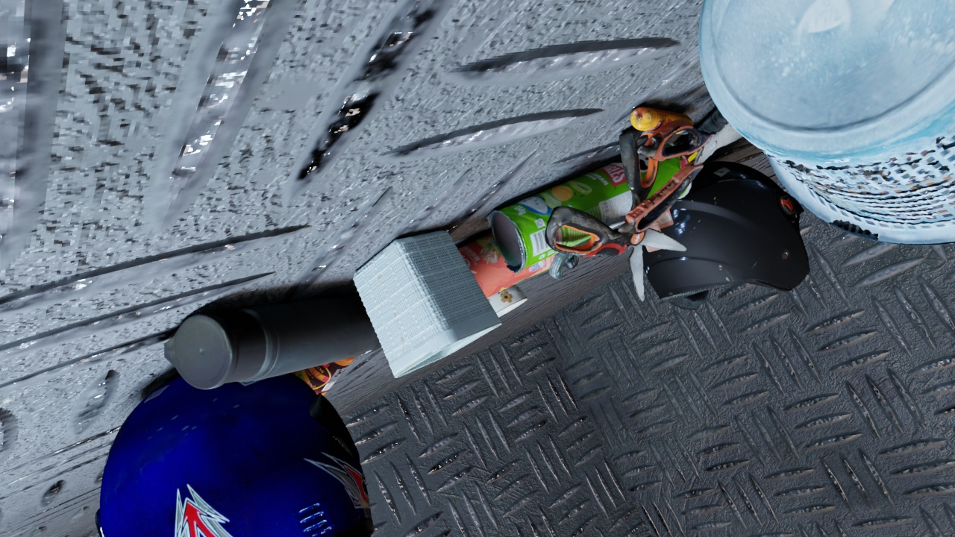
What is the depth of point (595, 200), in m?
0.715
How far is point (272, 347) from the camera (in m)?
0.610
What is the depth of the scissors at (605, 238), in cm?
72.5
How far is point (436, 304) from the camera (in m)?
0.616
